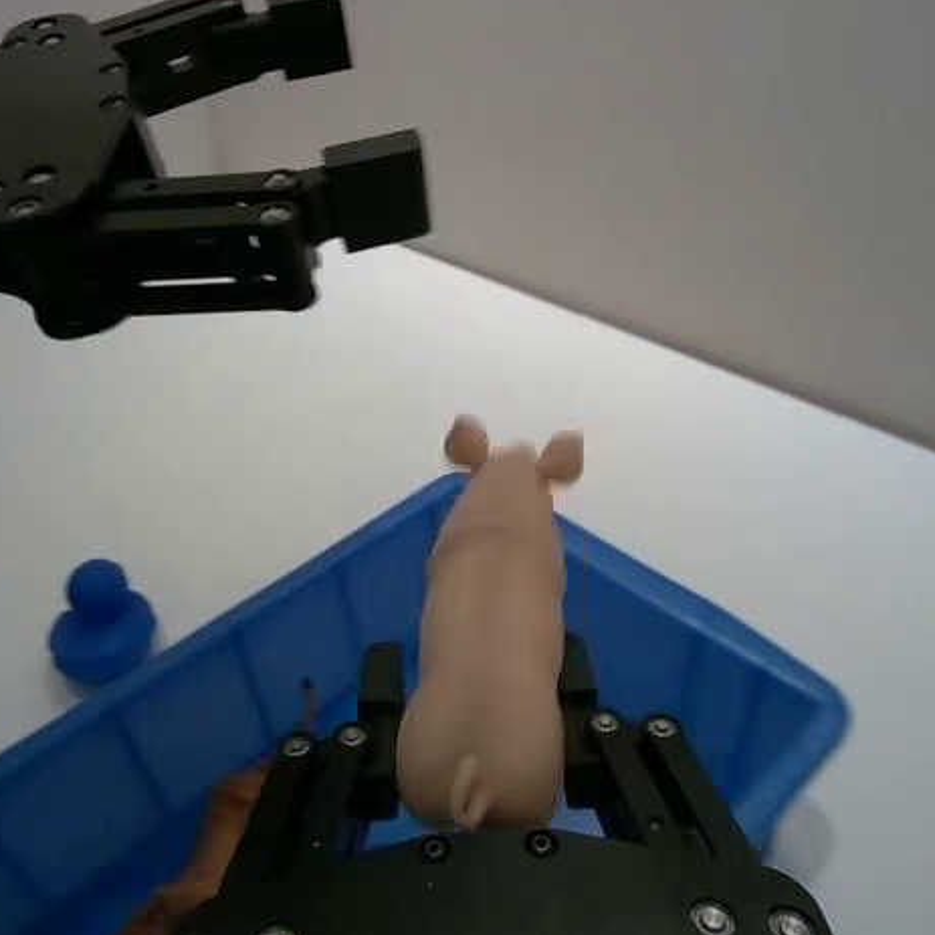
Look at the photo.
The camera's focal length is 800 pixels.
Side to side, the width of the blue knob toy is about 3.8 centimetres.
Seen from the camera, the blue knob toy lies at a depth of 35.1 centimetres.
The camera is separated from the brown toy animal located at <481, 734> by 11.9 centimetres.
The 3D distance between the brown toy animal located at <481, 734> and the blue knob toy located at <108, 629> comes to 28.1 centimetres.
